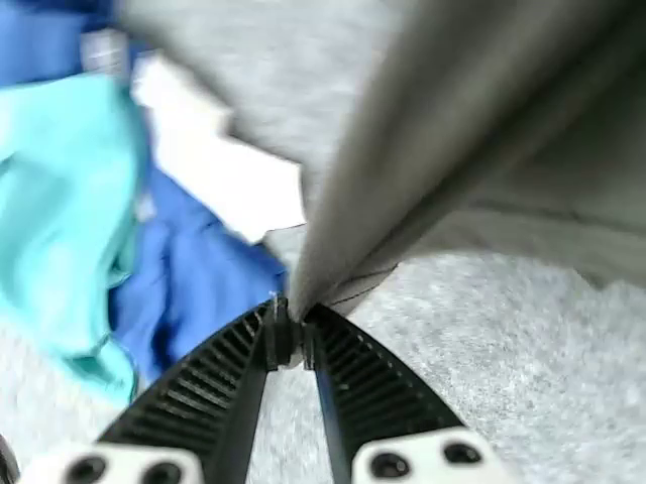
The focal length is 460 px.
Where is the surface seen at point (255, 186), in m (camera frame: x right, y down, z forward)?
(-0.028, -0.026, 0.232)

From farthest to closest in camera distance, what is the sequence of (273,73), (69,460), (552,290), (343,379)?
(273,73) > (552,290) > (343,379) > (69,460)

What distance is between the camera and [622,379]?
16.8 cm

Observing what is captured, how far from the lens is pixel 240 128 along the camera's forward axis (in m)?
0.234

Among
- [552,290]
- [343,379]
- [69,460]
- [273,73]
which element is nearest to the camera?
[69,460]

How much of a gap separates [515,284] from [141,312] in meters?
0.199

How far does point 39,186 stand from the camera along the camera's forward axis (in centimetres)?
25.3

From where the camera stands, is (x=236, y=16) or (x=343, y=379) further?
(x=236, y=16)

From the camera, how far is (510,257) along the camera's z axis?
179mm

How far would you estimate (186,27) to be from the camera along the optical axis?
9.31 inches

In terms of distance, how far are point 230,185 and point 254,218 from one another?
0.83 inches

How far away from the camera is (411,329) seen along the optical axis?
210 mm

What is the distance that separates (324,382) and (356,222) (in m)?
0.064

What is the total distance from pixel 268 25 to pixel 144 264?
0.143m

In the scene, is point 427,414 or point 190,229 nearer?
point 427,414

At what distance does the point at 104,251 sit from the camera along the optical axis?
0.254 metres

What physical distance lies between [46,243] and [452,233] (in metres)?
0.224

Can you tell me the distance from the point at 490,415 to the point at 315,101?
159mm

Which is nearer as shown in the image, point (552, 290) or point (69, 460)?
point (69, 460)

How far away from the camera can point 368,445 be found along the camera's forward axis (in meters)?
0.079

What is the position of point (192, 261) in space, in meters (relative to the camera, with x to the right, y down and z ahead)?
(-0.062, 0.013, 0.242)

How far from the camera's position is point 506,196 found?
167 mm

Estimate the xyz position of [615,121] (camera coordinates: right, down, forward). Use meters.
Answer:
(0.098, -0.037, 0.148)
